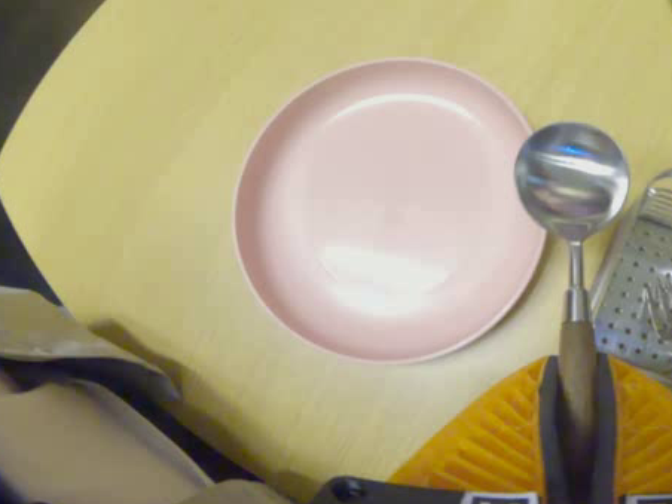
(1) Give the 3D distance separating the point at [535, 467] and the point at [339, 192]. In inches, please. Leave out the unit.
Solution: 10.5
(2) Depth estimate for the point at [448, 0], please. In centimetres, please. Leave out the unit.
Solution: 34.5
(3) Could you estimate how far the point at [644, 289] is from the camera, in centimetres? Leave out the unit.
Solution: 24.4
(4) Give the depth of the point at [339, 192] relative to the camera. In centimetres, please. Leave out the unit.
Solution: 33.4
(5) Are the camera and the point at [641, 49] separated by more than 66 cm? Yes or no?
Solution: No.
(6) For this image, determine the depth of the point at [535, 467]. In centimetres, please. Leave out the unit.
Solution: 8.8
